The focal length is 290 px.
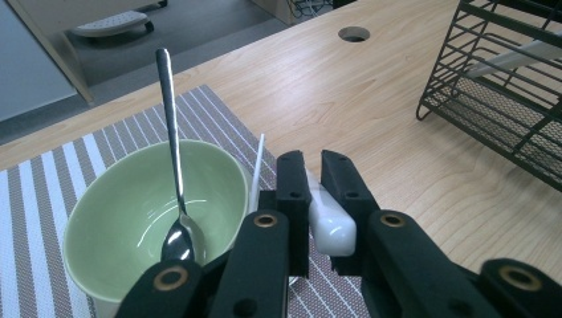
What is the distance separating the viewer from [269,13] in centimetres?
182.3

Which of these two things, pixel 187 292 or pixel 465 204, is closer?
pixel 187 292

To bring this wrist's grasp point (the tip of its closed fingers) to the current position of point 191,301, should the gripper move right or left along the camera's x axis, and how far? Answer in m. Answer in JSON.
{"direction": "left", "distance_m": 0.026}

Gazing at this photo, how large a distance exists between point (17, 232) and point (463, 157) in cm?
43.4

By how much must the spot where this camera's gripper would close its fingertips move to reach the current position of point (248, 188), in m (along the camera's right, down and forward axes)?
(-0.032, 0.013, 0.085)

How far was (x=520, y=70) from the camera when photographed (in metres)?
0.370

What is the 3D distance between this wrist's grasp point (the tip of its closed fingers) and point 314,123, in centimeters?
22.4

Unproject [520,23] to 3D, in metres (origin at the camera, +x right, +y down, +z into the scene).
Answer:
(0.162, -0.092, 0.194)

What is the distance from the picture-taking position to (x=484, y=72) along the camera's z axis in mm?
288

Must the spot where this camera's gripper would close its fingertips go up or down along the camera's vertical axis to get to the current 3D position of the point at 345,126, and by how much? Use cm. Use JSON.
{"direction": "up", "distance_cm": 4.4}

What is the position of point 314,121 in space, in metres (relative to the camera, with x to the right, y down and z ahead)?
(0.038, -0.044, 0.333)

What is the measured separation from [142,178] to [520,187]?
0.333 metres

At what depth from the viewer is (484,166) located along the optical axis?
27.9 cm

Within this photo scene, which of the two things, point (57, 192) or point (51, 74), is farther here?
point (51, 74)

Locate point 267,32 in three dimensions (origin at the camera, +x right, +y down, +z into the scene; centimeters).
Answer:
(-8.4, -74.2, 167.9)

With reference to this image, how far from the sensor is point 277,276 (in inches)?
2.10

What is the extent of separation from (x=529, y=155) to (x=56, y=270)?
447mm

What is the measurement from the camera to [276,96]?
1.203 ft

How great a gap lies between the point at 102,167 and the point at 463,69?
1.330 ft

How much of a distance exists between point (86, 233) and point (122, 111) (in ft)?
0.709

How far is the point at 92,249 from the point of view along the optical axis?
7.63 inches

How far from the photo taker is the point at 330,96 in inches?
14.18

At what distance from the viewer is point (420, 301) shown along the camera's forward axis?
4.8 centimetres

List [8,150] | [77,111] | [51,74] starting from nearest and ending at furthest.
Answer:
1. [8,150]
2. [51,74]
3. [77,111]

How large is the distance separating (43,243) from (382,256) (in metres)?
0.311

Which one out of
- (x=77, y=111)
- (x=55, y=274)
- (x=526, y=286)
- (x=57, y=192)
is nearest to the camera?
(x=526, y=286)

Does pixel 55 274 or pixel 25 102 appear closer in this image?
pixel 55 274
